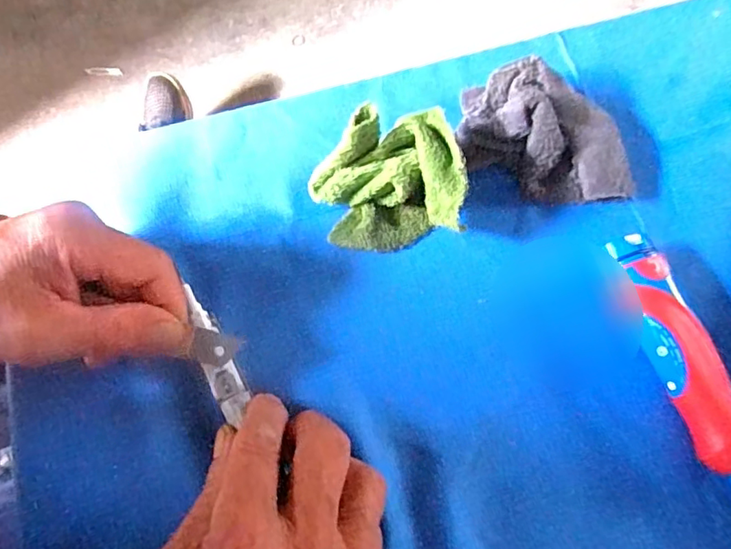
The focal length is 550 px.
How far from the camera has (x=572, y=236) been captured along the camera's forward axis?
0.333m

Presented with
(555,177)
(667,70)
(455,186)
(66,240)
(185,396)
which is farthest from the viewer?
(185,396)

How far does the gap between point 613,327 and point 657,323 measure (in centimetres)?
2.1

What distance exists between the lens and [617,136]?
1.120ft

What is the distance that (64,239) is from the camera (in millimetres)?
250

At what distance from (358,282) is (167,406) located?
211 millimetres

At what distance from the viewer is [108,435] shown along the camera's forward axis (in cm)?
41.5

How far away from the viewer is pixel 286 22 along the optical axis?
1.233 meters

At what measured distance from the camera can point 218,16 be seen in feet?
4.091

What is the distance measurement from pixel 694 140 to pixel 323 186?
0.830 ft

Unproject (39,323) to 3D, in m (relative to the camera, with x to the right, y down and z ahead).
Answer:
(-0.148, 0.022, 0.248)

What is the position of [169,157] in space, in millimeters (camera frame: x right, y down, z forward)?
(-127, -75, 354)

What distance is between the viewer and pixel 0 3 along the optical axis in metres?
1.327

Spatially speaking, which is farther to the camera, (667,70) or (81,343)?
(667,70)

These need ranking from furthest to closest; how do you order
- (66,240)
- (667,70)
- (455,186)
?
(667,70), (455,186), (66,240)

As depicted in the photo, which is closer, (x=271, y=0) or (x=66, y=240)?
(x=66, y=240)

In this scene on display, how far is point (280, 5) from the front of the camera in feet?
4.092

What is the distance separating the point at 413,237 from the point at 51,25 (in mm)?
1270

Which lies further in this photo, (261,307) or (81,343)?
(261,307)

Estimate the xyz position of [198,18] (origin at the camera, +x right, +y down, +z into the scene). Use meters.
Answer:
(-0.382, -0.584, 1.248)

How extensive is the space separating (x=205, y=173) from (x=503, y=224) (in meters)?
0.190

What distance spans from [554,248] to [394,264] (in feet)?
0.319

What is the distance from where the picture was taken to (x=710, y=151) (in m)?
0.364
